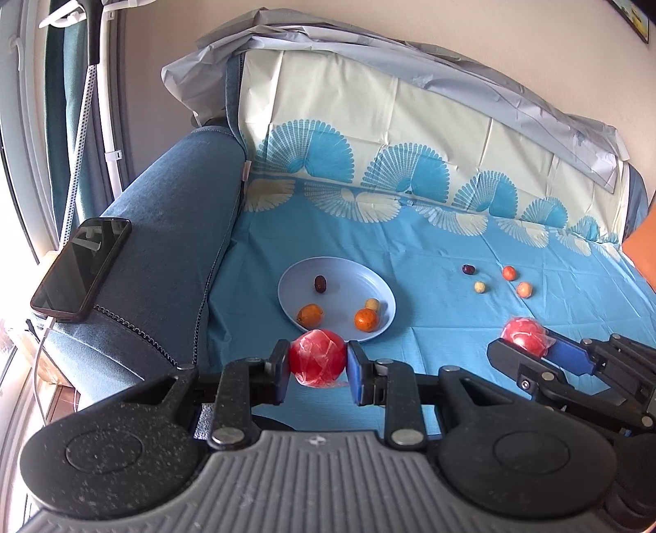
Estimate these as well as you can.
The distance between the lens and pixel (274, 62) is 64.2cm.
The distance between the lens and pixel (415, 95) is 70.2cm.
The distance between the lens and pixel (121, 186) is 74.3cm.
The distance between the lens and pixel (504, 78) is 72.5cm.
